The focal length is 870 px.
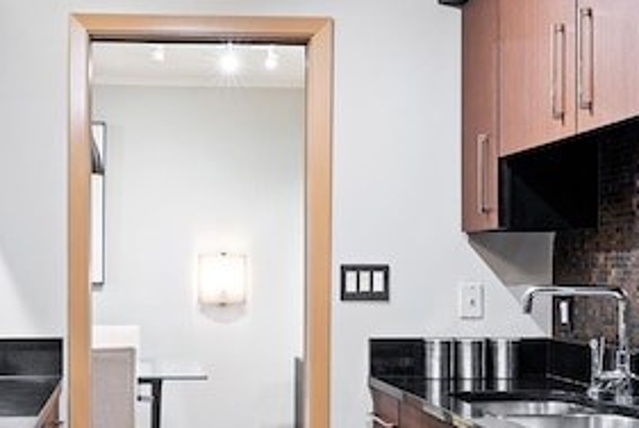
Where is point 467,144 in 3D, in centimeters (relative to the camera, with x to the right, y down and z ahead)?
(48, -22, 302)

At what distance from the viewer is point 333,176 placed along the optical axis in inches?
117

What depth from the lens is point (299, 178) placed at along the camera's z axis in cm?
569

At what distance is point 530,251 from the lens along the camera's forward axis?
313 centimetres

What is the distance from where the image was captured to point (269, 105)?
568 centimetres

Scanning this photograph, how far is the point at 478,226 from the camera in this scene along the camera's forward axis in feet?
9.67

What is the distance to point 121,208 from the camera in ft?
17.7

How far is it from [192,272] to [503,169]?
9.88ft

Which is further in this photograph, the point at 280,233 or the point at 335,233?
the point at 280,233

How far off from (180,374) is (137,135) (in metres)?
1.94

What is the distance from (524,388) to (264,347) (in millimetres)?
2877

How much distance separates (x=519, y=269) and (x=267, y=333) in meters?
2.66

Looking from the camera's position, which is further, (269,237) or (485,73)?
(269,237)

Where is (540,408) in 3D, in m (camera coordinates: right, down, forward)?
(0.62, 0.56, 2.56)

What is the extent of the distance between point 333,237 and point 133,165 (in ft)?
9.18

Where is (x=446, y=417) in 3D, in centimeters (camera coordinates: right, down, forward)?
(31, 51, 219)

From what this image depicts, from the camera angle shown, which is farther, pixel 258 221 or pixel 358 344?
pixel 258 221

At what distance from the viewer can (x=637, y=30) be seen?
2080mm

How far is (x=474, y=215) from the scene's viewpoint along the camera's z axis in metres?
2.97

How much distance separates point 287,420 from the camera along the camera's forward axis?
215 inches

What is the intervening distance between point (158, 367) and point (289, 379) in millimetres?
1394
